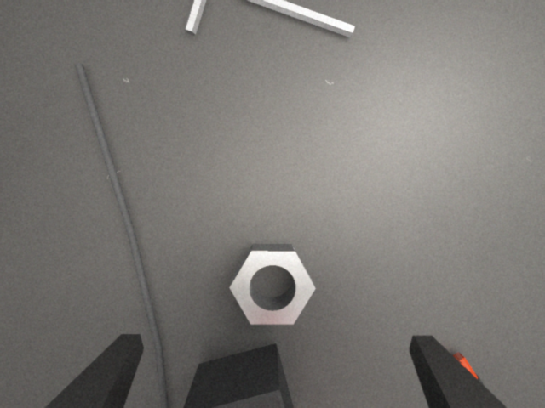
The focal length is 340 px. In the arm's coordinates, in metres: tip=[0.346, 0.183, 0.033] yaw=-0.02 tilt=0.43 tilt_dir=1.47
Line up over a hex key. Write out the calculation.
Hex key: at (278, 8)
Spot straight below the gripper: (271, 279)
Error right in the image ~ 0.004 m
Error up in the image ~ 0.148 m
Image right, in the arm's axes = (cos(yaw), sin(yaw)) = (cos(-0.02), sin(-0.02)) = (1.000, -0.020)
Image up, in the arm's axes = (-sin(yaw), cos(yaw)) = (0.020, 1.000)
Move = error right * image right + error up * image up = 0.004 * (1.000, -0.020) + 0.148 * (0.020, 1.000) = (0.007, 0.148) m
Target = tip + move = (0.346, 0.183) + (0.007, 0.148) = (0.353, 0.331) m
Distance to move = sqrt(0.007**2 + 0.148**2) = 0.148 m
Lined up before moving (within 0.02 m)? 0.148 >= 0.02, so no
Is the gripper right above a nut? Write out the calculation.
Nut: at (275, 305)
Spot straight below the gripper: (271, 279)
Error right in the image ~ 0.002 m
Error up in the image ~ -0.010 m
Image right, in the arm's axes = (cos(yaw), sin(yaw)) = (cos(-0.02), sin(-0.02)) = (1.000, -0.020)
Image up, in the arm's axes = (-sin(yaw), cos(yaw)) = (0.020, 1.000)
Move = error right * image right + error up * image up = 0.002 * (1.000, -0.020) + (-0.010) * (0.020, 1.000) = (0.002, -0.010) m
Target = tip + move = (0.346, 0.183) + (0.002, -0.010) = (0.348, 0.173) m
Distance to move = sqrt(0.002**2 + (-0.010)**2) = 0.010 m
Lined up (within 0.02 m)? 0.010 < 0.02, so yes
